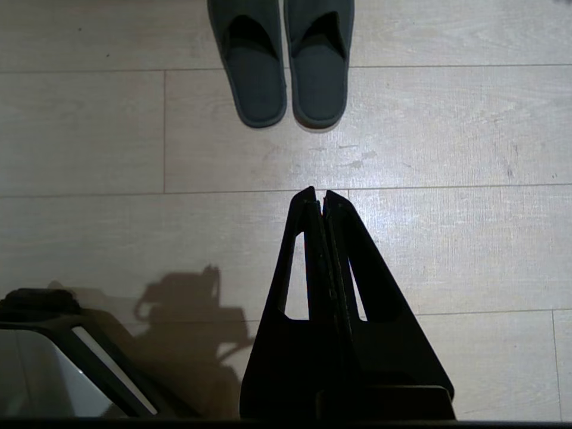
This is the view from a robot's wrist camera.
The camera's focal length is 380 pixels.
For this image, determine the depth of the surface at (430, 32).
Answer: The surface at (430, 32) sits about 61.4 cm away.
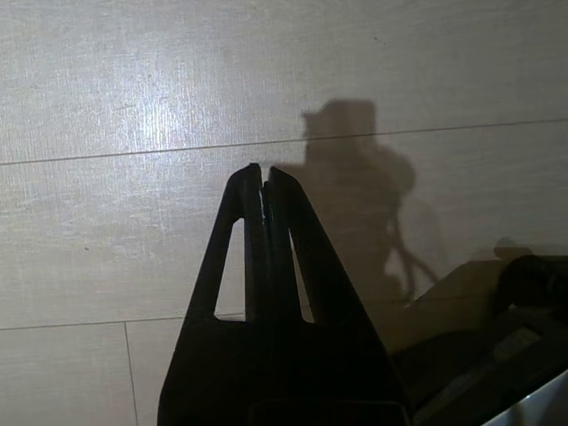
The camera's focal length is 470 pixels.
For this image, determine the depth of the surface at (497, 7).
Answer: The surface at (497, 7) sits about 51.3 cm away.
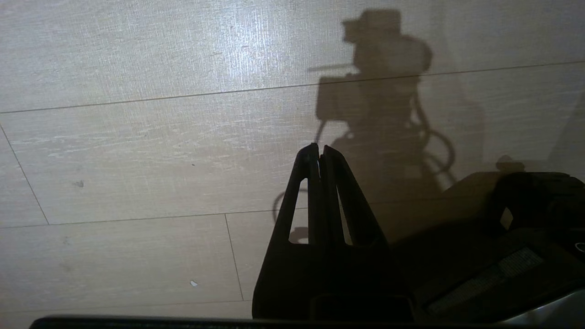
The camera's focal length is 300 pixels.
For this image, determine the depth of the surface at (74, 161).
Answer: The surface at (74, 161) sits about 46.4 cm away.
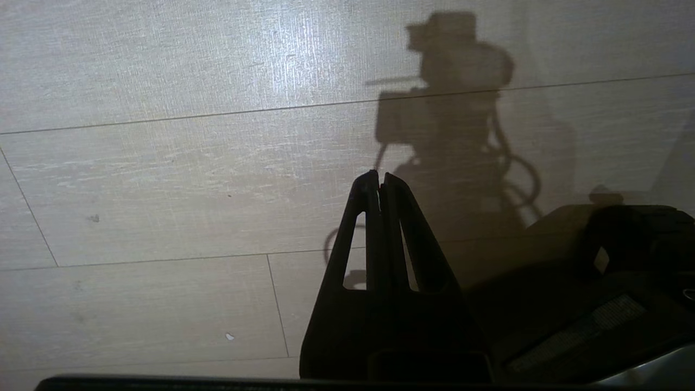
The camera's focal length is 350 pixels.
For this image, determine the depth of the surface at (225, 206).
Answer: The surface at (225, 206) sits about 46.7 cm away.
